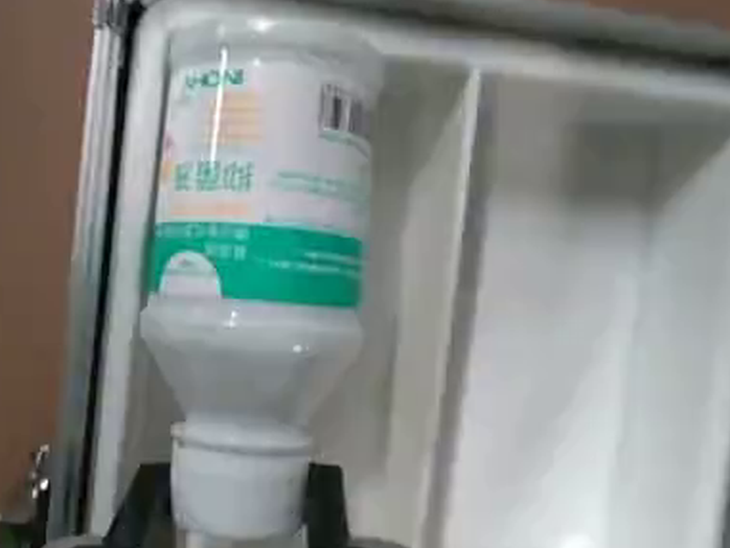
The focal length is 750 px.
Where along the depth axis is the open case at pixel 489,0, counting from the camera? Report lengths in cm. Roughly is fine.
Roughly 15 centimetres.
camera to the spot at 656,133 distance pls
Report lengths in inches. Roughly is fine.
Estimated at 8 inches.
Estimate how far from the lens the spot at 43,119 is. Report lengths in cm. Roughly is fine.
It's roughly 24 centimetres from the lens.
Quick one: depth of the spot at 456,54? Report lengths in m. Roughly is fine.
I'd say 0.16 metres.
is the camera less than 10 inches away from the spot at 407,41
Yes.
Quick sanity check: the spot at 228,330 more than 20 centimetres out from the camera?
No.
